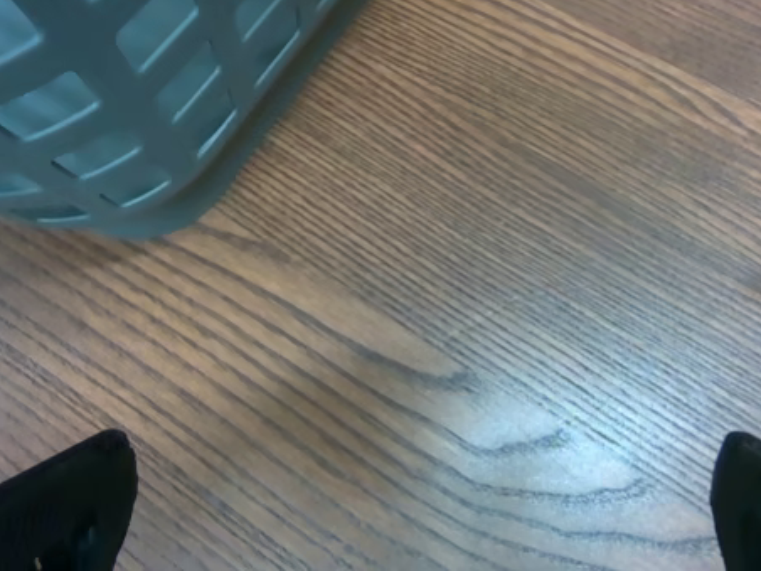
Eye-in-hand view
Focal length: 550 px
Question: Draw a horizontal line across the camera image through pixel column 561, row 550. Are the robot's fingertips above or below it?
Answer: Above.

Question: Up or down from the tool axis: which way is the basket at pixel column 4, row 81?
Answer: Up.

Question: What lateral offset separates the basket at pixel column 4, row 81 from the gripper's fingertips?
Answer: Left 7.7 centimeters.

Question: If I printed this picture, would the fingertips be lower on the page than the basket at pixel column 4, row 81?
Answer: Yep.

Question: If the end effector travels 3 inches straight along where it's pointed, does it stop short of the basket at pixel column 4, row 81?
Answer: Nope.

